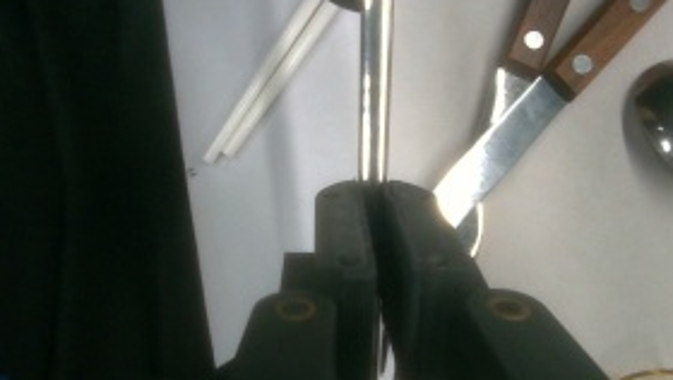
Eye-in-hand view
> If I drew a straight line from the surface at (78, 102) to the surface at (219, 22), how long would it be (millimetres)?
83 mm
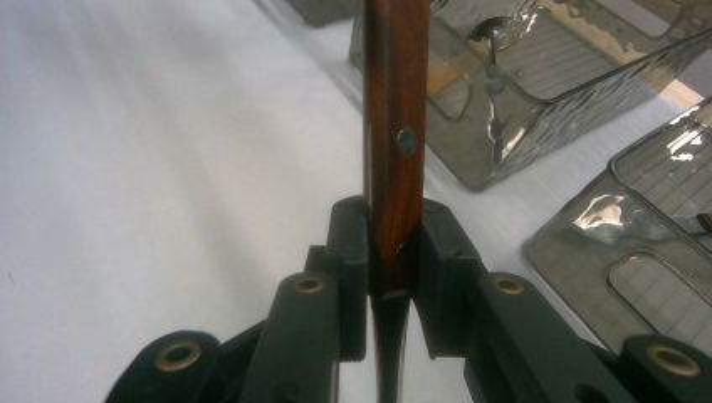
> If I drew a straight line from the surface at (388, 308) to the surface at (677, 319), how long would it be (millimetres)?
149 mm
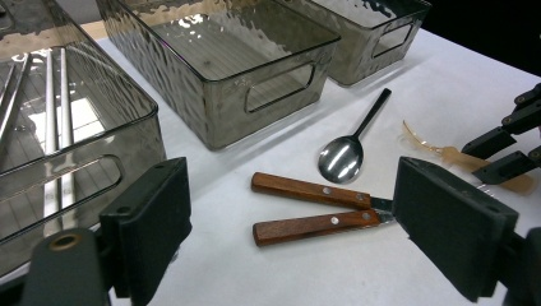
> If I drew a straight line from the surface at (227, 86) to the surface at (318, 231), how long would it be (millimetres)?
126 mm
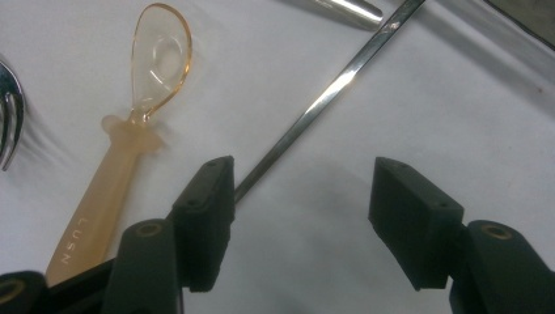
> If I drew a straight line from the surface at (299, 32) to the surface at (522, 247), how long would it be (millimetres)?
111 mm
